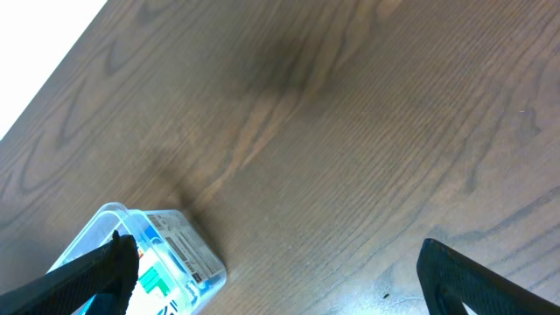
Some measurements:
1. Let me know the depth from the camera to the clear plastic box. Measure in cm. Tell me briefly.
It's roughly 27.1 centimetres from the lens.
